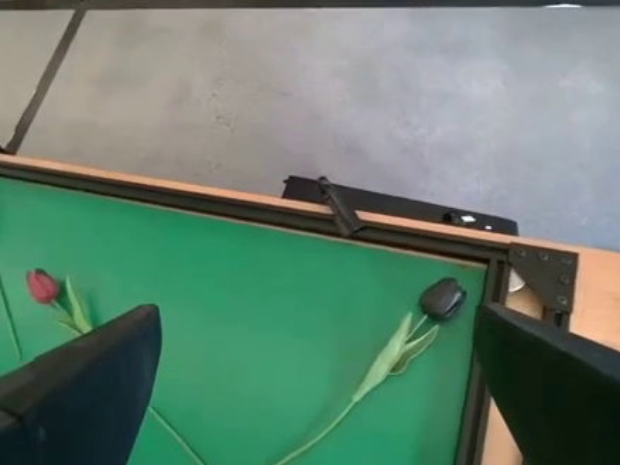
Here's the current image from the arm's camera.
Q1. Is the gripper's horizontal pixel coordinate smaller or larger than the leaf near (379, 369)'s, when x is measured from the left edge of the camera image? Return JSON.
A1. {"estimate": "smaller"}

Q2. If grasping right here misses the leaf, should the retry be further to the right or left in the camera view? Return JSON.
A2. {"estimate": "right"}

